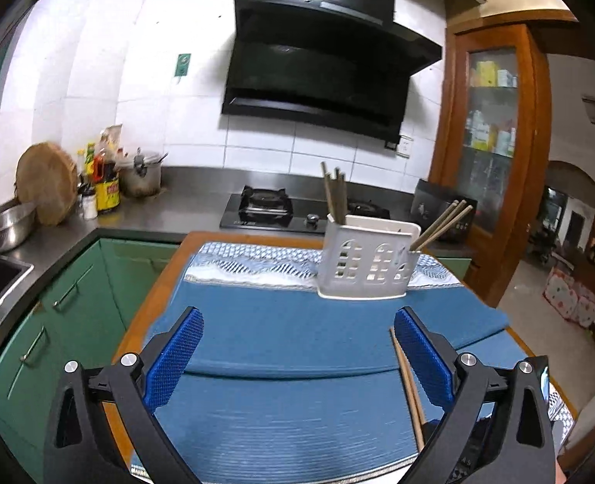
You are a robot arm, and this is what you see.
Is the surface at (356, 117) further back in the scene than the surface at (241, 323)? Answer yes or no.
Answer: Yes
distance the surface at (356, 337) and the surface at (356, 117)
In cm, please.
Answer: roughly 103.2 centimeters
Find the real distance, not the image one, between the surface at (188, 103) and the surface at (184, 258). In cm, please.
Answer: 86.0 centimeters or so.
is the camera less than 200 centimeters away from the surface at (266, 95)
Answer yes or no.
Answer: Yes
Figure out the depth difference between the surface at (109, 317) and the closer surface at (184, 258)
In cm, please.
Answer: My estimate is 16.5 centimeters.
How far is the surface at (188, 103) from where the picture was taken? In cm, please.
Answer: I'd estimate 91.6 centimeters.
